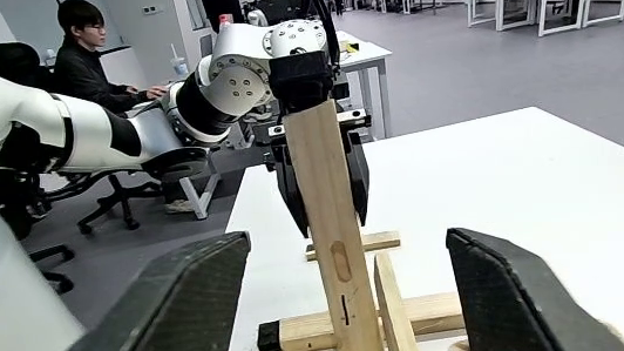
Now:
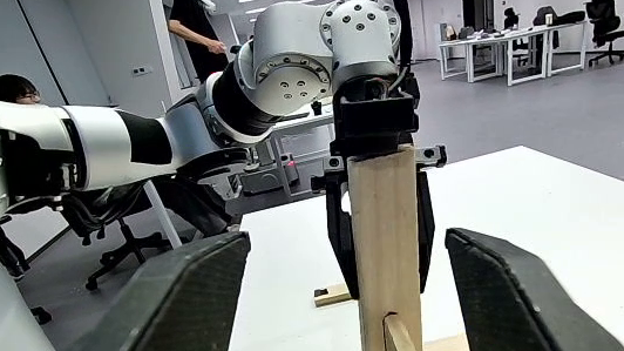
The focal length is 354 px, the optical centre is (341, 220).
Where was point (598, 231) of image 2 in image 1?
[590, 201]
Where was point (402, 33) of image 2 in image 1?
moved
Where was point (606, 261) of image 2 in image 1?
[591, 231]
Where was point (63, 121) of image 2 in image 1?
moved
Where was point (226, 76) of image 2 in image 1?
moved
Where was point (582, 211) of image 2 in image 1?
[578, 179]
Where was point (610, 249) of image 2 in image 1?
[597, 219]
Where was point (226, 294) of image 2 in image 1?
on the gripper
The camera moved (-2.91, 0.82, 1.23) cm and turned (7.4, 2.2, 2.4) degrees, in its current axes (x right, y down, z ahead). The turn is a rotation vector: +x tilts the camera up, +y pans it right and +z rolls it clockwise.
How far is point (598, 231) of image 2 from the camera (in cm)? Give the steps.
Same point in image 1: (590, 201)
Lens distortion: small
With the camera's turn undone = (590, 201) rotated by (-7.4, -2.2, -2.4) degrees = (570, 237)
Parallax in x = 570 - 598 = -28 px
Pixels from centre = 570 - 341 = 229 px
Depth = (focal length * move right - pixels from centre * move ahead) / parallax = (354 * (-2.91) - 229 * 1.23) / (-28) = (-1030.14 - 281.67) / (-28) = -1311.81 / (-28) = 46.9 cm
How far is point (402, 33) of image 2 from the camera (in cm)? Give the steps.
Same point in image 1: it moved, so can't triangulate
Depth ≈ 24.0 cm
